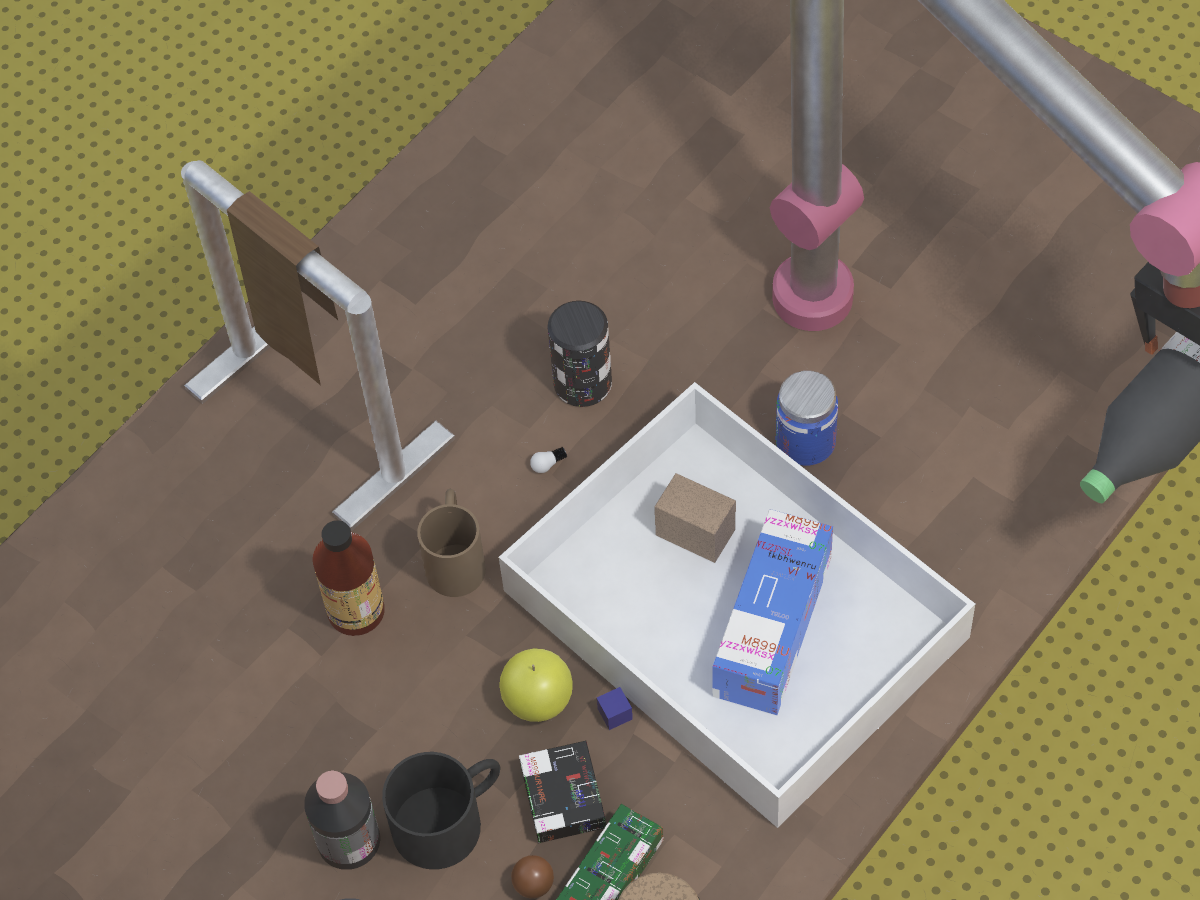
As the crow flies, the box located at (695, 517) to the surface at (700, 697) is 0.19 meters.
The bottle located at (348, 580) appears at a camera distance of 2.73 meters.
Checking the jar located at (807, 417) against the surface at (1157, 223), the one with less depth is the surface at (1157, 223).
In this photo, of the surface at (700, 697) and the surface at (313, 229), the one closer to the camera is the surface at (700, 697).
